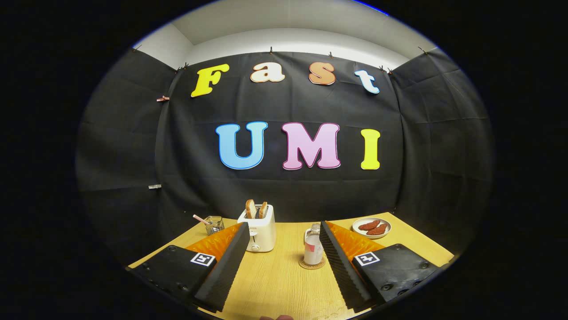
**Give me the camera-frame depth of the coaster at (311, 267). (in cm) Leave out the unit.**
36.8

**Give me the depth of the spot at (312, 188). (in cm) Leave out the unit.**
83.8

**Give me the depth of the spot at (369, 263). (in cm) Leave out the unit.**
5.6

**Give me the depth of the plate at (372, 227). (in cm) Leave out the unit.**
56.1

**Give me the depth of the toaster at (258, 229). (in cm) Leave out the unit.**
44.4

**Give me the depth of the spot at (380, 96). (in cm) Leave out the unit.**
88.3

